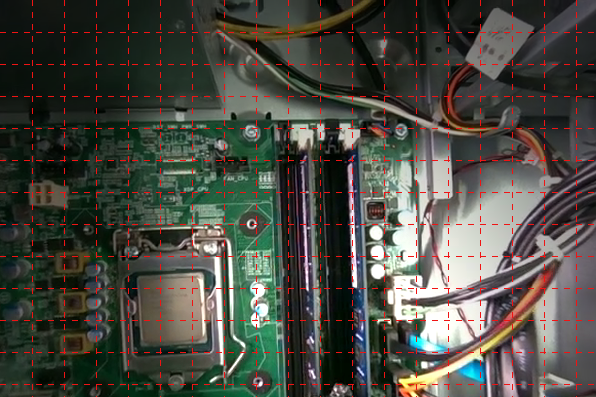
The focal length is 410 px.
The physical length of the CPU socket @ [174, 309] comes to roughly 7.4 centimetres.
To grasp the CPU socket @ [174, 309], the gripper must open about 5.0 centimetres.
